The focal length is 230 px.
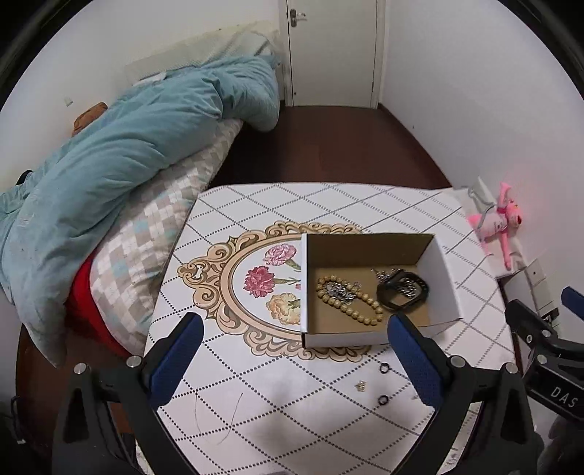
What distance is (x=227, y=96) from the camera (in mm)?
572

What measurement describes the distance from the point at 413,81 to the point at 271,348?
1.81 meters

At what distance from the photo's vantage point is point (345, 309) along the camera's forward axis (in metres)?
0.27

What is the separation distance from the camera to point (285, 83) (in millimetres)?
1714

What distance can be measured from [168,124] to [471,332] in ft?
2.22

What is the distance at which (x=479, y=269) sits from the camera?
0.972 feet

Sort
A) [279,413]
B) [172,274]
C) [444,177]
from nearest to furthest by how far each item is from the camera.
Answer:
[279,413] → [172,274] → [444,177]

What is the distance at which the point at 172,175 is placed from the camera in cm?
44.8

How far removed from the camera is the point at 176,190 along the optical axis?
425 millimetres

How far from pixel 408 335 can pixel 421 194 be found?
418 millimetres

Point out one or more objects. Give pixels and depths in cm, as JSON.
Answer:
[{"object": "patterned tablecloth", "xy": [256, 420], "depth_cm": 20.0}, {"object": "black watch", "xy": [403, 292], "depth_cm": 28.3}]

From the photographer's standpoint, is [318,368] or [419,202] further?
[419,202]

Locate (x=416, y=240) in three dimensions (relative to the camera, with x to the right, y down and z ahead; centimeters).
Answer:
(16.3, -1.0, 26.8)

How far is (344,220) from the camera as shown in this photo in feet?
1.22

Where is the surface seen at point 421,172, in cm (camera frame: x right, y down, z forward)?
(82.1, -49.2, 122.0)

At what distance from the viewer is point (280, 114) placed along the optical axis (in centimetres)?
178.9

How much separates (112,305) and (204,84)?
0.58m

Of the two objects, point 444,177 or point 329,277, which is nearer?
point 329,277
